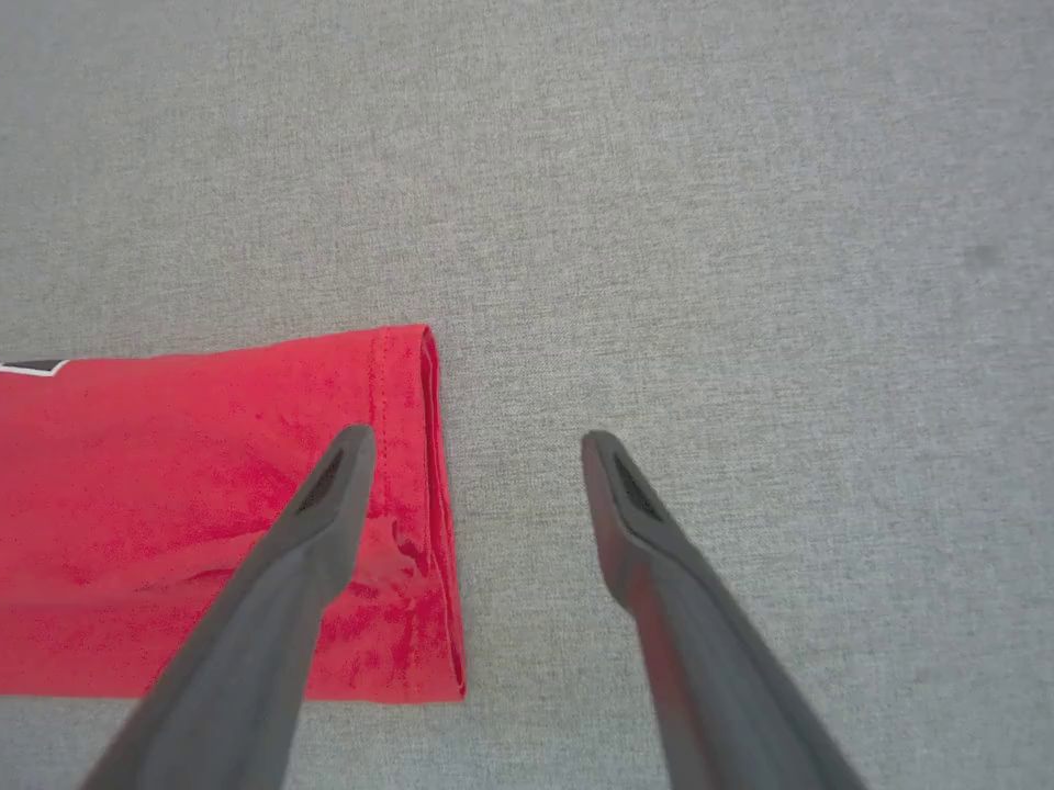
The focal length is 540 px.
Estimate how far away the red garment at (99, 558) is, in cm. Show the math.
Actual span ≈ 12.2 cm
Endpoints: (84, 360), (111, 696)
Span in pixels = sqrt((111 - 84)^2 + (696 - 360)^2) = 337 px
Distance from the camera = focal length * actual span / span in pixels = 540 * 12.2 / 337 = 19.5 cm
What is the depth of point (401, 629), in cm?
17.3
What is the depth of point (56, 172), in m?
0.235
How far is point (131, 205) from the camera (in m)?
0.223
